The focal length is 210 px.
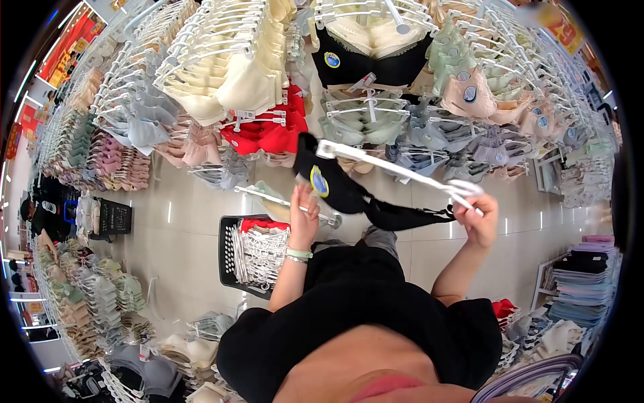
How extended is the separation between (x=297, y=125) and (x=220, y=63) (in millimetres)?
413

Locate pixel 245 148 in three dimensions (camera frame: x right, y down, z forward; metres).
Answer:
(-0.261, -0.198, 0.753)

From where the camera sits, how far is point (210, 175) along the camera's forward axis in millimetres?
1106

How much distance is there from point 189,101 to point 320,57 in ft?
1.095

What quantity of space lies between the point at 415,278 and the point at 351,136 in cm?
120.2

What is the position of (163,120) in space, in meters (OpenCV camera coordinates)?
(-0.498, -0.264, 0.516)

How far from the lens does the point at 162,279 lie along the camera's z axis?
4.827ft

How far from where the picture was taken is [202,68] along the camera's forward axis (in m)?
0.418

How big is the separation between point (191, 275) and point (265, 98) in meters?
1.740

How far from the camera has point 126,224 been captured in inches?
56.03

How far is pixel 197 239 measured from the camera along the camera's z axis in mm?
1548

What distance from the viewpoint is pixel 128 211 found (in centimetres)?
145.2

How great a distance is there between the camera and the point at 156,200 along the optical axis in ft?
5.005

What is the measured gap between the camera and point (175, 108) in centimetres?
56.3

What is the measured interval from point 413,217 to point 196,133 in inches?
33.12

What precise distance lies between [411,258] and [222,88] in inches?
58.35

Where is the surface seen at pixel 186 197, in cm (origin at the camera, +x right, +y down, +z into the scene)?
(-110.8, -1.8, 157.7)

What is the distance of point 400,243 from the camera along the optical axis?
1336 millimetres
